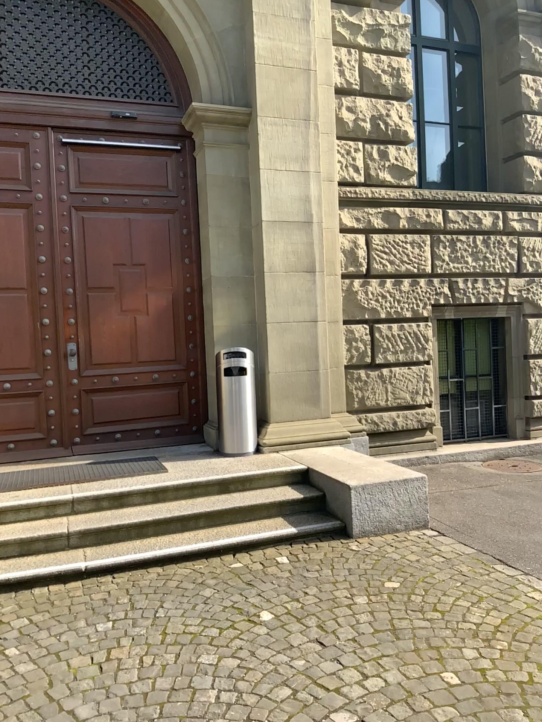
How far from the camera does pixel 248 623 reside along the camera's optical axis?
3.23m

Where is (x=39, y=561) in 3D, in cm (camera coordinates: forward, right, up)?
(400, -153, -138)

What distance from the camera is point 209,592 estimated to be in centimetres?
363

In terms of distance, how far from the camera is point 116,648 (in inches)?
120

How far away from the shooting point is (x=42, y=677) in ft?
9.23

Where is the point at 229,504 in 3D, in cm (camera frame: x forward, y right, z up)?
(480, -33, -121)

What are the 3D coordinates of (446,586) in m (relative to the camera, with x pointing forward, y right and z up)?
(3.58, 1.05, -1.39)

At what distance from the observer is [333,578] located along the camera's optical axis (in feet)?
12.4

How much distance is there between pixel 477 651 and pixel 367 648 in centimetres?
51

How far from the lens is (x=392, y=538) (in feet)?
14.7

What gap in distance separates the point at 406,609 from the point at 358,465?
1.73m

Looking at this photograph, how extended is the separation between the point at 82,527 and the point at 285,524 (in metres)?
1.50

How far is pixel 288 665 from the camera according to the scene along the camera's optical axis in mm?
2822

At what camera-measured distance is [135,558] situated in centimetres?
407

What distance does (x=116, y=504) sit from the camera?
473 cm
